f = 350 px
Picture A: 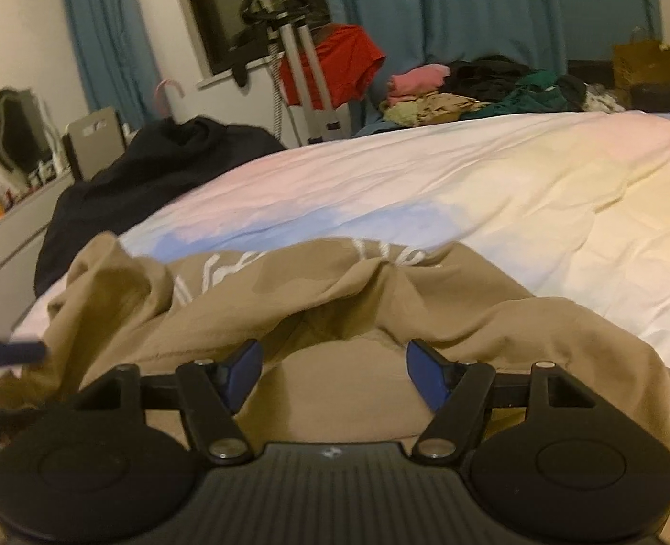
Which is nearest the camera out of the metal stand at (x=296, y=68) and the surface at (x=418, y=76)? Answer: The metal stand at (x=296, y=68)
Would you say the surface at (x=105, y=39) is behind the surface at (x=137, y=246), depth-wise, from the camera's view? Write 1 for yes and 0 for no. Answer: 1
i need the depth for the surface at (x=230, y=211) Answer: ~47.2 cm
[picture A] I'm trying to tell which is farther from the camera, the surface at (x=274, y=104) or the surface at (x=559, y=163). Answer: The surface at (x=274, y=104)
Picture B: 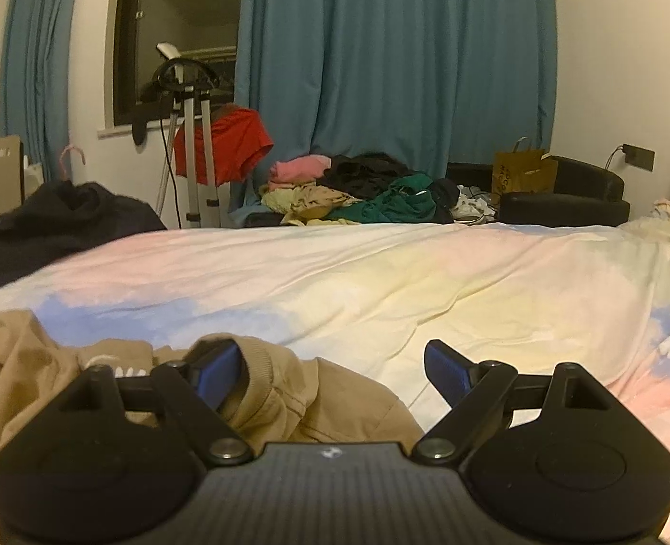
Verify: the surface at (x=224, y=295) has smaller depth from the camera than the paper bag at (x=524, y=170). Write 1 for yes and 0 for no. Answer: 1
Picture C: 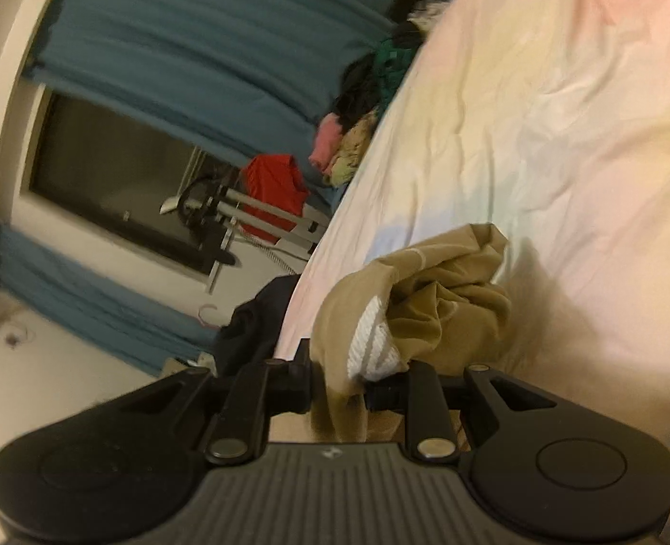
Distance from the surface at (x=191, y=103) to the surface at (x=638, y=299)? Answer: ~172.9 cm
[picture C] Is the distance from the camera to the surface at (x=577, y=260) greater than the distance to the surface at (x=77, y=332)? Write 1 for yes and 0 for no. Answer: 0
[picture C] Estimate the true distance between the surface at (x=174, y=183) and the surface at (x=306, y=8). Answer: ~118.1 cm
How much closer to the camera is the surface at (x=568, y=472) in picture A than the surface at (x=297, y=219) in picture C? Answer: 139.3 cm
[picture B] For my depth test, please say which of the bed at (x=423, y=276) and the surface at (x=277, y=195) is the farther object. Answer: The surface at (x=277, y=195)
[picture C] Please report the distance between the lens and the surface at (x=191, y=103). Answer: ~142.4 cm
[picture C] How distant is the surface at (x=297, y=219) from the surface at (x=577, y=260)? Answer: ~129.9 cm
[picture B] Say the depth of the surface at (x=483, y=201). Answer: ~142.1 cm
